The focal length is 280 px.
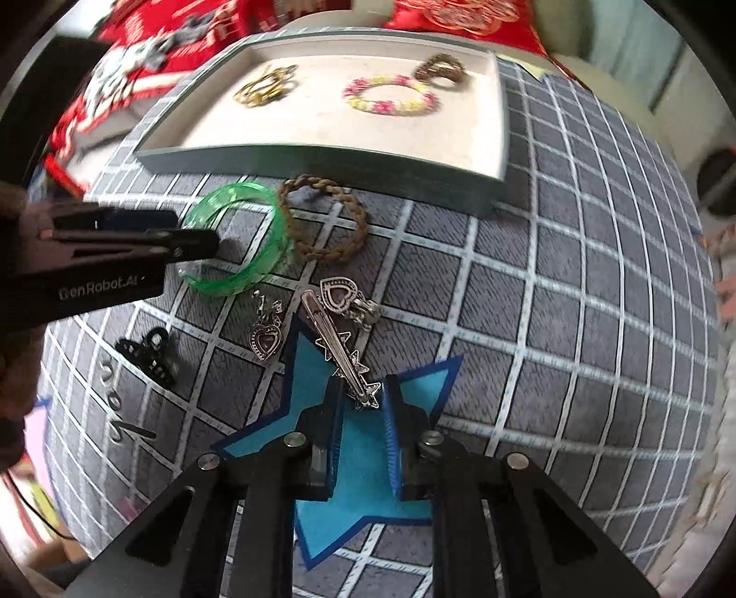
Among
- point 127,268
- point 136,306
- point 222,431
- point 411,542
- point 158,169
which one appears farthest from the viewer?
point 158,169

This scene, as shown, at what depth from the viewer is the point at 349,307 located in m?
0.139

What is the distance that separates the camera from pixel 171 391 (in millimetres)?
138

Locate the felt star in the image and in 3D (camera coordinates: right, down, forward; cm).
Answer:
(368, 460), at (0.4, 7.0, 12.2)

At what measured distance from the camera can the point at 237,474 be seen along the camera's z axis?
0.211 ft

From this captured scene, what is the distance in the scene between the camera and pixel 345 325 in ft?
0.458

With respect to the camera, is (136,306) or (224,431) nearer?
(224,431)

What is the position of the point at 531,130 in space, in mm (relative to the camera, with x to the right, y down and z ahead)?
(144, -155, 169)

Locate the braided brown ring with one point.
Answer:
(322,221)

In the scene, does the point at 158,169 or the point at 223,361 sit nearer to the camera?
the point at 223,361

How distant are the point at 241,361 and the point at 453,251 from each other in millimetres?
128

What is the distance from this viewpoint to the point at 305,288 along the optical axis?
147 millimetres

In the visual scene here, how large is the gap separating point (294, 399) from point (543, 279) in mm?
151

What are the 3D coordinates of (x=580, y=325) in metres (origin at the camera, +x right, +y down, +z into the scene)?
(0.127, 0.007, 0.127)

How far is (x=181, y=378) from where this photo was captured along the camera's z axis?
0.140m

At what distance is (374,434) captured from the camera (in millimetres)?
125

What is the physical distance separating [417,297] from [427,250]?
0.028m

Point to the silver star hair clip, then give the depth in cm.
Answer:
(338, 343), 13.4 cm

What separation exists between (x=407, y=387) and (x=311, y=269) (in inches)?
3.08

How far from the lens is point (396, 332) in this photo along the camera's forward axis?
5.38 inches
